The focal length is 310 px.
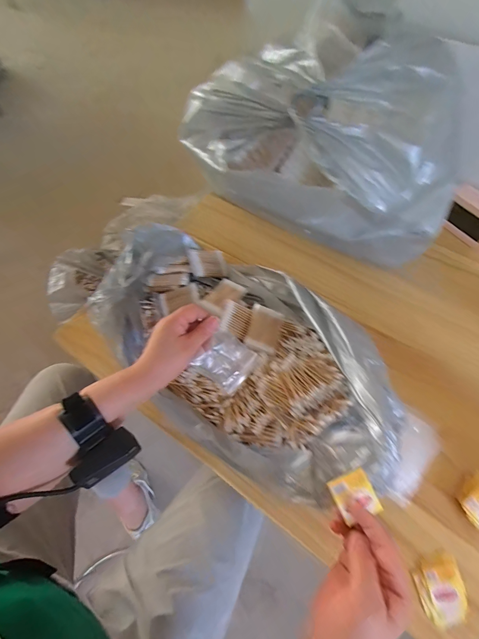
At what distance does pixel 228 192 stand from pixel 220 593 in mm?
583

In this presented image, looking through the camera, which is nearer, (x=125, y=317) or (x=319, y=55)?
(x=125, y=317)

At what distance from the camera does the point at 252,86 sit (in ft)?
1.694

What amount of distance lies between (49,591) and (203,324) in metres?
0.359

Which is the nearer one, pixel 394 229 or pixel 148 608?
pixel 148 608

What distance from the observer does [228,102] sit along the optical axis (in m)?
0.542

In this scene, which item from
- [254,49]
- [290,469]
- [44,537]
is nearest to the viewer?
[290,469]

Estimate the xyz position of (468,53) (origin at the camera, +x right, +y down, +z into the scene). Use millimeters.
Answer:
(357, -413, 486)

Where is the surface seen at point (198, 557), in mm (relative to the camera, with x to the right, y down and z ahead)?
(-57, 332, 436)

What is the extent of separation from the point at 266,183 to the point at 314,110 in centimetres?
16.2

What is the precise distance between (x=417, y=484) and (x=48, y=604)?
1.618 feet

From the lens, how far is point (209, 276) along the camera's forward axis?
24.58 inches

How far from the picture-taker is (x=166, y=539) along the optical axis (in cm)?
45.8

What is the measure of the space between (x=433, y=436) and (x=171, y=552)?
42.3cm

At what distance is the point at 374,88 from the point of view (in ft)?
1.476

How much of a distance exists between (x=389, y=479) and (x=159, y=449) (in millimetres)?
812

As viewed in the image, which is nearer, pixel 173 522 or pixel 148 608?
pixel 148 608

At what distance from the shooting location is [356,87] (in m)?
0.456

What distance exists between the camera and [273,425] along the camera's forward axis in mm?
483

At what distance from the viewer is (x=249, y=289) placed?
1.912 feet

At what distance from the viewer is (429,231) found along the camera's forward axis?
1.770 feet

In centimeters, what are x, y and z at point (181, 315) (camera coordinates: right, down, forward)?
(-7.4, -0.5, 40.1)

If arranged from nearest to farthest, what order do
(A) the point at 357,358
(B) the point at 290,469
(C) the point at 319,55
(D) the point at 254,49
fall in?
1. (A) the point at 357,358
2. (B) the point at 290,469
3. (C) the point at 319,55
4. (D) the point at 254,49
